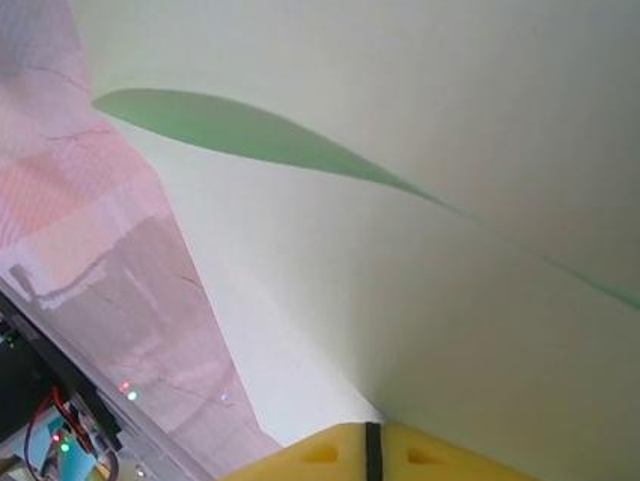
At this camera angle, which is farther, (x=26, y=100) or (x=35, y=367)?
(x=35, y=367)

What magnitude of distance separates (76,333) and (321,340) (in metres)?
0.245

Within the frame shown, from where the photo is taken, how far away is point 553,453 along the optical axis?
6.5cm

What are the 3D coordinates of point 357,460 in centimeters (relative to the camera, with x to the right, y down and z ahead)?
(0.5, 2.8, 7.6)

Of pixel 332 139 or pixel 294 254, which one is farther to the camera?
pixel 294 254

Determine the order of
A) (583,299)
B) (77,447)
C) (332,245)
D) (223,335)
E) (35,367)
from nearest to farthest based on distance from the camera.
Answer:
(583,299) → (332,245) → (223,335) → (35,367) → (77,447)

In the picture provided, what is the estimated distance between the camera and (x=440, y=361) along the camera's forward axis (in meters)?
0.072

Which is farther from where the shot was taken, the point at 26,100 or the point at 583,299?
the point at 26,100

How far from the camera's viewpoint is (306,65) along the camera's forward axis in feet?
0.196

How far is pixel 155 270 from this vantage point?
0.139 metres

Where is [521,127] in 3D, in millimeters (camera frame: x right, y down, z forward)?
(16, -9, 44)

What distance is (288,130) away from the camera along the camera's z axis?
0.069 metres

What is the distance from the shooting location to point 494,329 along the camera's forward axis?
6.1cm

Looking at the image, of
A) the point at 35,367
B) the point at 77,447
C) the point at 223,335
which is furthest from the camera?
the point at 77,447

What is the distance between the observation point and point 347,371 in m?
0.094

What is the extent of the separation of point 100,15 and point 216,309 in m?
0.060

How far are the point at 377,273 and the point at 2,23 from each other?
0.097m

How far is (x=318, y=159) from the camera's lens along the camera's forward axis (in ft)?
0.221

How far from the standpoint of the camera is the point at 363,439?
0.270 ft

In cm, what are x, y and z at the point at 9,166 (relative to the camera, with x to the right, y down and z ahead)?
(-9.8, -2.3, 19.4)

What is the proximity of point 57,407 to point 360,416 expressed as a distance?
0.416 m

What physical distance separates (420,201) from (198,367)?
11.9cm

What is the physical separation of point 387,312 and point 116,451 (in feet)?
1.441
